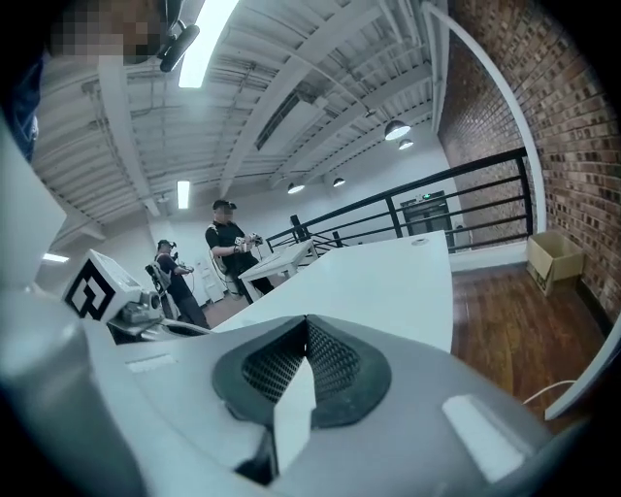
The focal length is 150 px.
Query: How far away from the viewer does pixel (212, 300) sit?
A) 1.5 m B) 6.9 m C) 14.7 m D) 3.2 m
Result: D
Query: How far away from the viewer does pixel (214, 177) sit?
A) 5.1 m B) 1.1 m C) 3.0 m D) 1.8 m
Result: C
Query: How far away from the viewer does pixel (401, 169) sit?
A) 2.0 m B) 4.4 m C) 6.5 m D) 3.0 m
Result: B
